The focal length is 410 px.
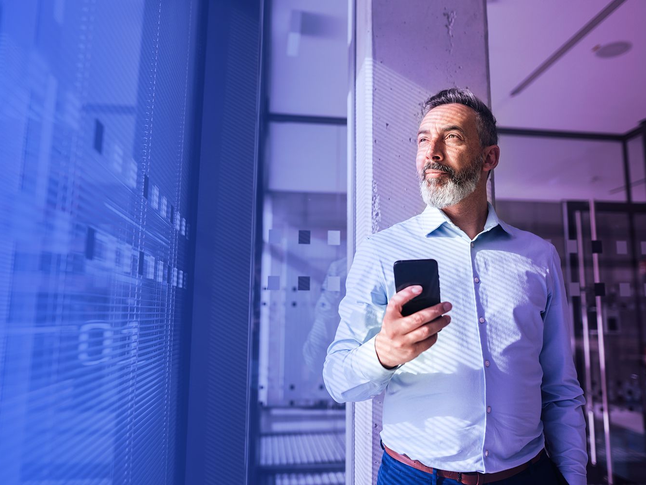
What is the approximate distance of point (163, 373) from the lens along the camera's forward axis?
1.34 m

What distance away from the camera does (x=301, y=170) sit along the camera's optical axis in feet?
6.24

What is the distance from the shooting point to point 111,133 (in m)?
0.89

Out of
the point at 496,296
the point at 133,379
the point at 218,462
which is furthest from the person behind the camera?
the point at 218,462

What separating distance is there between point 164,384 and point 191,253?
482 millimetres

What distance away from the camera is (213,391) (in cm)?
161

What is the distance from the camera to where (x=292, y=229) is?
1.86m

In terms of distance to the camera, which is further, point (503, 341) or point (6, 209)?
point (503, 341)

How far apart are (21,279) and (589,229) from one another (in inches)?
149

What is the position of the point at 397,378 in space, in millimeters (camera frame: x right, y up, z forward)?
(224, -409, 1225)

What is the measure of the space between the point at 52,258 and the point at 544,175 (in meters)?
3.95

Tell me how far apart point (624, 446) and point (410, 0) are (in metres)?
4.62

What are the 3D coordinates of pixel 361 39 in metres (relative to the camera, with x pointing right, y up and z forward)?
(0.18, 0.92, 1.83)

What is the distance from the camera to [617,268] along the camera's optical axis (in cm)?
321

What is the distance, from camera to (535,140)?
3773 mm

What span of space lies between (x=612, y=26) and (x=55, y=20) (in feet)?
11.6

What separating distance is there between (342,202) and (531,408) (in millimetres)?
1110

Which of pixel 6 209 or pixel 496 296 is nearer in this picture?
pixel 6 209

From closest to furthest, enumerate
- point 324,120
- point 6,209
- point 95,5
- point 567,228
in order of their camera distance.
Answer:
point 6,209 < point 95,5 < point 324,120 < point 567,228

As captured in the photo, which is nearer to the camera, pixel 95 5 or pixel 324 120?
pixel 95 5

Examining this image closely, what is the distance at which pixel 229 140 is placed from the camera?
172 cm

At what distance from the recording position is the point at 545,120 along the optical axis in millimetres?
3967

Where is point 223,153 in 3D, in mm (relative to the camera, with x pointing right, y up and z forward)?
(-414, 374, 1708)
